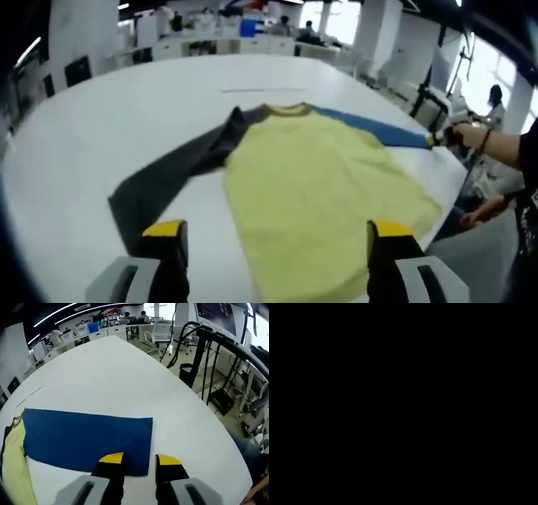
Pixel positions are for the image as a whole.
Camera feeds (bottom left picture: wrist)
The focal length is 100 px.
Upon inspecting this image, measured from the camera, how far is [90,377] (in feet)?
0.934

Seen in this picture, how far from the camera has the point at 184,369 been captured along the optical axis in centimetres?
110.6

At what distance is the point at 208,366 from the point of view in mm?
1933

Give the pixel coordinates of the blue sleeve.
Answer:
[87,440]

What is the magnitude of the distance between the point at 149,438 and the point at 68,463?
143 millimetres

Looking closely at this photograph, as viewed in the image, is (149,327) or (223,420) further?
(149,327)

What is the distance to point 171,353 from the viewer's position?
2.275 m

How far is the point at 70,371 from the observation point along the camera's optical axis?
1.131 feet

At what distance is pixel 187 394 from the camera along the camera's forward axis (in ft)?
0.656

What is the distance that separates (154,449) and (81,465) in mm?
116

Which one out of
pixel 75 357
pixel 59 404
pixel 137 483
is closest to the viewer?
pixel 137 483

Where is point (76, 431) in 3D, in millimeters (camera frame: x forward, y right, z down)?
(161, -108, 49)

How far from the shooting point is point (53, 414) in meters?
0.195

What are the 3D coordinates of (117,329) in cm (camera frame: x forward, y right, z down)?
(171.5, -37.9, -160.4)

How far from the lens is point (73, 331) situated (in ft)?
4.704

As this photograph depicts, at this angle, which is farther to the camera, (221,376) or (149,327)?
(149,327)

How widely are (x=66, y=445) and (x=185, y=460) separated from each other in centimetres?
19.9

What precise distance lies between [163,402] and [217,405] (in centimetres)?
149.2
